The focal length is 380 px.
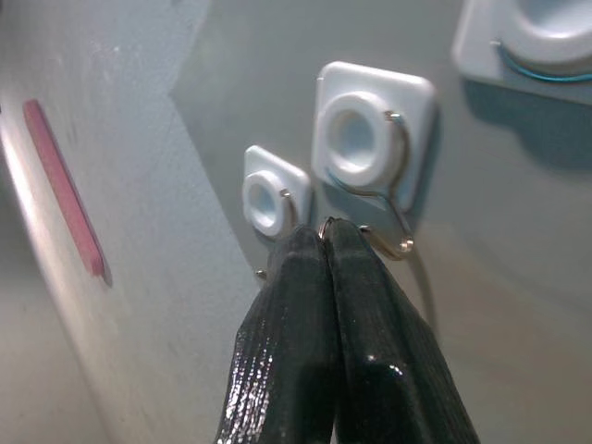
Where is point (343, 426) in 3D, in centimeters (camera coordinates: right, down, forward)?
(0.8, 3.4, 6.1)

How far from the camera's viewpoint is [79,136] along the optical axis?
418 mm

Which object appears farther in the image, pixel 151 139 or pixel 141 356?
pixel 141 356

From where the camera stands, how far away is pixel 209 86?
18.9 centimetres

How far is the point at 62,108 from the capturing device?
43.6cm

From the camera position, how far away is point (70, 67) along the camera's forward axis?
0.36 meters

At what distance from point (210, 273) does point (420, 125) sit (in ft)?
0.63

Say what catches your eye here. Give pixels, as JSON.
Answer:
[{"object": "wire hook", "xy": [388, 199]}]

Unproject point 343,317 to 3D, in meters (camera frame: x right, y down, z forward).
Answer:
(0.008, 0.017, 0.065)

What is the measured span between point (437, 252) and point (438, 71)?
0.162 ft

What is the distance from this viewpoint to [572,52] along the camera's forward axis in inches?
2.78

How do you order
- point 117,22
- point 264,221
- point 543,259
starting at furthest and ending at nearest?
1. point 117,22
2. point 264,221
3. point 543,259

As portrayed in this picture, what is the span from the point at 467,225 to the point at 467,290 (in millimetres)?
20

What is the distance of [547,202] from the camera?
0.09 metres

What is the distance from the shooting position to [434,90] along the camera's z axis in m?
0.10

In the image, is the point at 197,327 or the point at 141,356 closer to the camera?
the point at 197,327

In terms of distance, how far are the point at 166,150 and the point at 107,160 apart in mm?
148

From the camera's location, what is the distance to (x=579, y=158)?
0.08 meters
